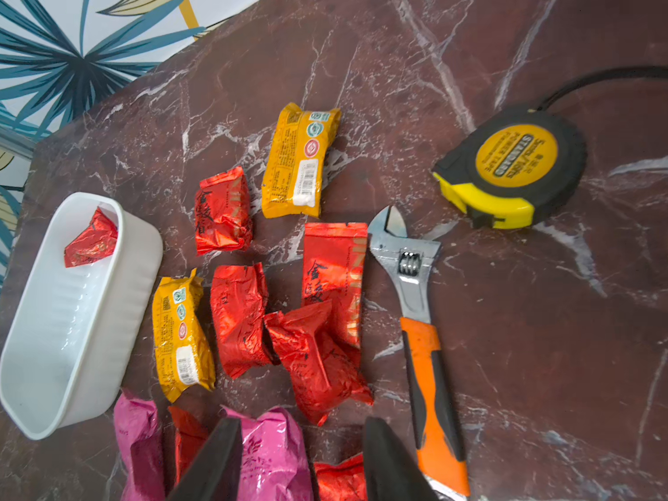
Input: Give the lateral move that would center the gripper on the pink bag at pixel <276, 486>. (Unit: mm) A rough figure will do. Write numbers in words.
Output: seventeen millimetres left
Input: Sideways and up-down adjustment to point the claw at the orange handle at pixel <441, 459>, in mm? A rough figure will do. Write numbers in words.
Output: eighty-eight millimetres right, ninety-eight millimetres down
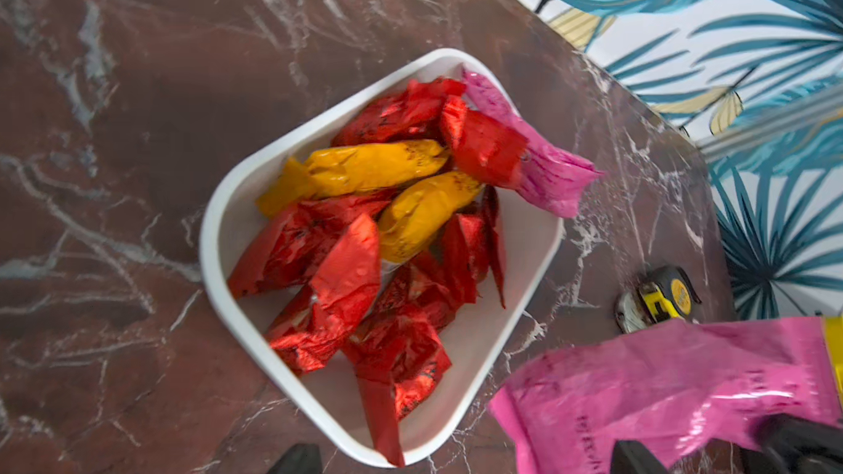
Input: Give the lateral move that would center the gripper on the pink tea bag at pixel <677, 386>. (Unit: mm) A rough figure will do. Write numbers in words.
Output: seventy-seven millimetres right
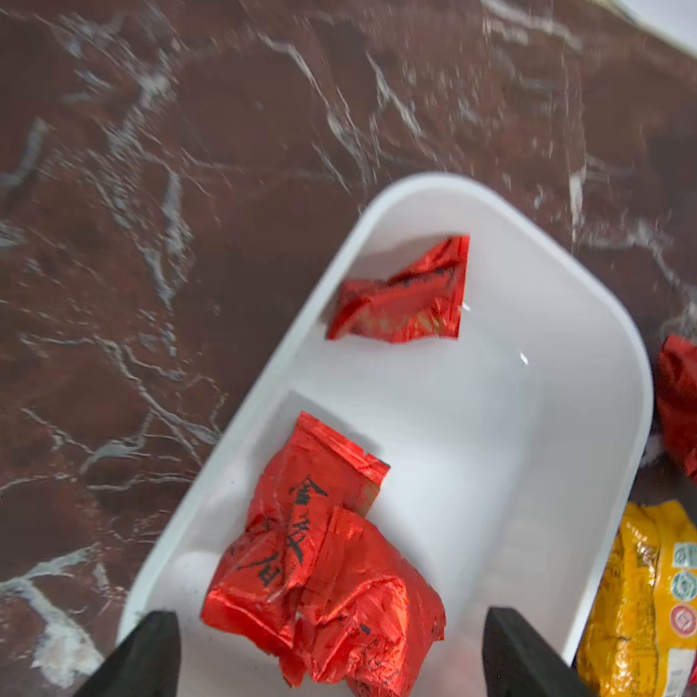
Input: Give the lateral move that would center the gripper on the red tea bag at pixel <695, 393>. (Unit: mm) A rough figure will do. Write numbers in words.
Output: two hundred twenty-one millimetres right
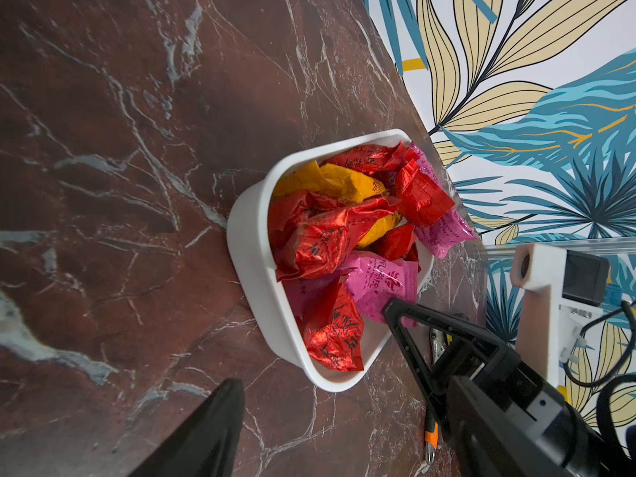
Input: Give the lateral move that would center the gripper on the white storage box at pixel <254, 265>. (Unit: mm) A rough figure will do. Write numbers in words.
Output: fifty-four millimetres left
